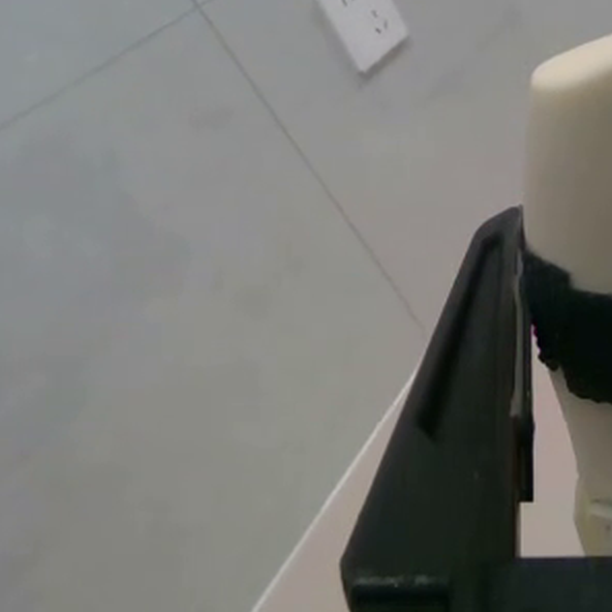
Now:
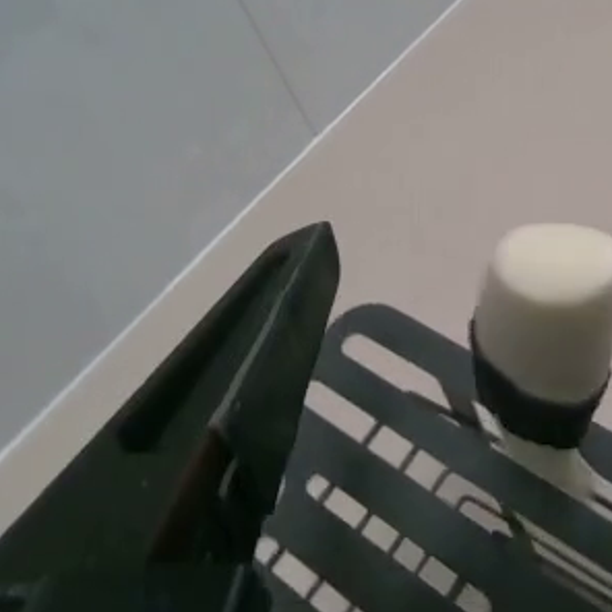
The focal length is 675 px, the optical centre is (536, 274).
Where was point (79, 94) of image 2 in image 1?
[235, 343]
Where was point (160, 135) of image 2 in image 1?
[298, 363]
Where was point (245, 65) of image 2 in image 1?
[361, 287]
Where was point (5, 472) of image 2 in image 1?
out of view
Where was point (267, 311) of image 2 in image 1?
on the gripper
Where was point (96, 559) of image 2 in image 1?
on the gripper
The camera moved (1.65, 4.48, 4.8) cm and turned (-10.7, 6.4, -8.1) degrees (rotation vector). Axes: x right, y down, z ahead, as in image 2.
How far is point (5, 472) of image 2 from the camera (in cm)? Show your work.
In image 1: out of view, so can't triangulate
Estimated depth ≈ 46.9 cm
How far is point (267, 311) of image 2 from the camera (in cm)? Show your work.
In image 1: it moves with the camera, so can't triangulate
Estimated depth ≈ 9.9 cm
